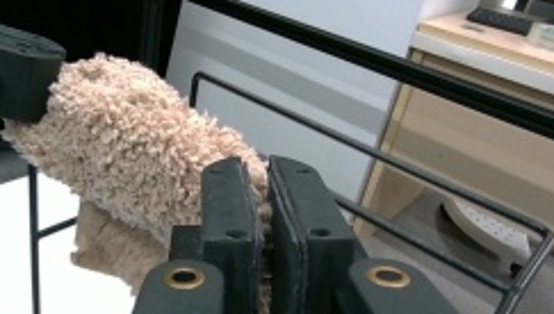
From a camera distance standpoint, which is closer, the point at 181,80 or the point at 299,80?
the point at 299,80

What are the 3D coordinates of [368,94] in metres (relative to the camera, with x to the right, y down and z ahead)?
(0.249, -0.175, 1.437)

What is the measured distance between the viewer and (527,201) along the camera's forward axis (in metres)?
1.309

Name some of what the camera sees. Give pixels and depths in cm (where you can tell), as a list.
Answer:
- cloth (128,135): 15.3 cm
- rack wire (514,281)

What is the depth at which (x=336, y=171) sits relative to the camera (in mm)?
1534

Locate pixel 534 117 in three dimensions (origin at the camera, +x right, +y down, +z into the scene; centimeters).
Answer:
(43.8, -6.8, 91.6)

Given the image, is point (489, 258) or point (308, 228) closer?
point (308, 228)

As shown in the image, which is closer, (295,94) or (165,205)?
(165,205)

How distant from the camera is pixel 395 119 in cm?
144.6

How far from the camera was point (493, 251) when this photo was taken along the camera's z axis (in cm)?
177.3

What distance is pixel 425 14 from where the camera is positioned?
1.307 metres

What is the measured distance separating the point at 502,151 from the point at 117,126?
1.307 m

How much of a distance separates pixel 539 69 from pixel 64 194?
41.33 inches

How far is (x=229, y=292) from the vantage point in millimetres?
76

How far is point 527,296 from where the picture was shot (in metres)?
1.632

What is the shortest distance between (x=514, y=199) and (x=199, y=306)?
4.603ft

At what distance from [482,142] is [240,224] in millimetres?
1359

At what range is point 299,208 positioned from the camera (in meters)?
0.089
